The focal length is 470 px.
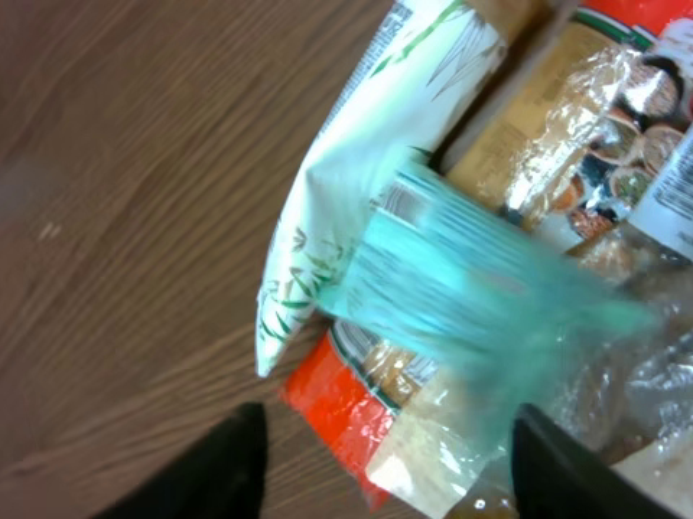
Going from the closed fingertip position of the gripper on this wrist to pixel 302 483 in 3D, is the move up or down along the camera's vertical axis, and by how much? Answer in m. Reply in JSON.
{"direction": "down", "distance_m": 0.106}

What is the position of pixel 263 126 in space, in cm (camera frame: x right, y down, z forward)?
(-4.7, -7.7, 27.3)

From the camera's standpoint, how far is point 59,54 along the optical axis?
0.347m

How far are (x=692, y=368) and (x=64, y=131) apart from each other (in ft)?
1.349

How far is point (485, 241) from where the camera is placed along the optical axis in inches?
6.98

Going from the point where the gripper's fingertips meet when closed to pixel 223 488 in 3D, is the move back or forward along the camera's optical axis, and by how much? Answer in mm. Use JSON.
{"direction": "back", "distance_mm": 21}

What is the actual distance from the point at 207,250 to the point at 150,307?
0.228 ft

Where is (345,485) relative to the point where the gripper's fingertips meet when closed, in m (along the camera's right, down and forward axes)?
(-0.008, 0.100, 0.186)

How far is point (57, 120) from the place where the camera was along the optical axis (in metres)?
0.358

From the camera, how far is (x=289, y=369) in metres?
0.283

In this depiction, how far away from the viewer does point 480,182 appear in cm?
19.0

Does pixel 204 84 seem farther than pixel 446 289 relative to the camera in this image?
Yes

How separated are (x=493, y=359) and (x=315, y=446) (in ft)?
0.482

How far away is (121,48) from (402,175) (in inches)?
9.21

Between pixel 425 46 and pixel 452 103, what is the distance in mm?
26

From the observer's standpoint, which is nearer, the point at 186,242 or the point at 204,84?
the point at 204,84

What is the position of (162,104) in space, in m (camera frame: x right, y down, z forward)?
(-0.116, -0.099, 0.308)

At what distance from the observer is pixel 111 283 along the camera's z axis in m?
0.354

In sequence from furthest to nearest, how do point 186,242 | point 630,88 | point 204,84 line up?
point 186,242 → point 204,84 → point 630,88

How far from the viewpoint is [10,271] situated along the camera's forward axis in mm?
411

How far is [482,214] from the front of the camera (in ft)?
0.591

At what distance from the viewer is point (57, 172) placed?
366 millimetres

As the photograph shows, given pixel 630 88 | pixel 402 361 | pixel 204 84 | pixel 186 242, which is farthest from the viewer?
pixel 186 242

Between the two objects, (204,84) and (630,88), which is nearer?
(630,88)

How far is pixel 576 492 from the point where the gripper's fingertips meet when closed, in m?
0.041

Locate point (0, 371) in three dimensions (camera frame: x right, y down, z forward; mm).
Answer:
(-304, 99, 439)

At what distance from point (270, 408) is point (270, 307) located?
106 mm
